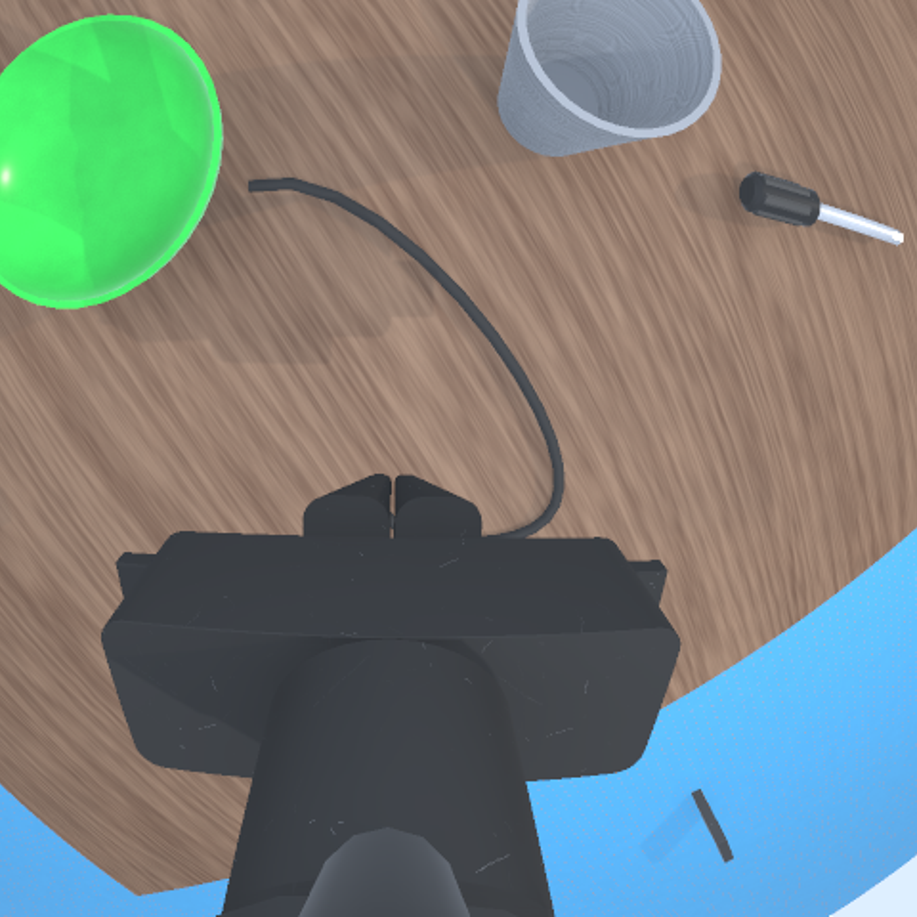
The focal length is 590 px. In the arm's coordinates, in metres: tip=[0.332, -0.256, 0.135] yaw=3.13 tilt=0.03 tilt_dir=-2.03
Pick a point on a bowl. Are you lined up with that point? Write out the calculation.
Bowl: pixel (90, 161)
Going straight down, the gripper lands at: (390, 419)
Offset right in the picture ≈ -0.147 m
Offset up in the picture ≈ 0.129 m
Picture right, in the arm's axes = (cos(yaw), sin(yaw)) = (cos(3.13), sin(3.13)) = (-1.000, 0.012)
Picture up, in the arm's axes = (-sin(yaw), cos(yaw)) = (-0.012, -1.000)
Move = offset right · picture right + offset up · picture up = -0.147 · (-1.000, 0.012) + 0.129 · (-0.012, -1.000) = (0.145, -0.131) m
Goal = tip + move = (0.332, -0.256) + (0.145, -0.131) = (0.477, -0.387) m
Length of the move = √(0.145² + (-0.131)²) = 0.195 m
Lined up (within 0.02 m)? 0.195 ≥ 0.02, so no
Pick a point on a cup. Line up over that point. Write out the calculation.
Cup: pixel (606, 71)
Going straight down, the gripper lands at: (390, 419)
Offset right in the picture ≈ 0.090 m
Offset up in the picture ≈ 0.167 m
Picture right, in the arm's axes = (cos(yaw), sin(yaw)) = (cos(3.13), sin(3.13)) = (-1.000, 0.012)
Picture up, in the arm's axes = (-sin(yaw), cos(yaw)) = (-0.012, -1.000)
Move = offset right · picture right + offset up · picture up = 0.090 · (-1.000, 0.012) + 0.167 · (-0.012, -1.000) = (-0.092, -0.166) m
Goal = tip + move = (0.332, -0.256) + (-0.092, -0.166) = (0.240, -0.422) m
Length of the move = √((-0.092)² + (-0.166)²) = 0.190 m
Lined up to begin with (within 0.02 m)? 0.190 ≥ 0.02, so no
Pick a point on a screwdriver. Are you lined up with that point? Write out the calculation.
Screwdriver: pixel (803, 207)
Going straight down, the gripper lands at: (390, 419)
Offset right in the picture ≈ 0.200 m
Offset up in the picture ≈ 0.121 m
Picture right, in the arm's axes = (cos(yaw), sin(yaw)) = (cos(3.13), sin(3.13)) = (-1.000, 0.012)
Picture up, in the arm's axes = (-sin(yaw), cos(yaw)) = (-0.012, -1.000)
Move = offset right · picture right + offset up · picture up = 0.200 · (-1.000, 0.012) + 0.121 · (-0.012, -1.000) = (-0.201, -0.119) m
Goal = tip + move = (0.332, -0.256) + (-0.201, -0.119) = (0.131, -0.375) m
Length of the move = √((-0.201)² + (-0.119)²) = 0.234 m
Lined up (within 0.02 m)? 0.234 ≥ 0.02, so no
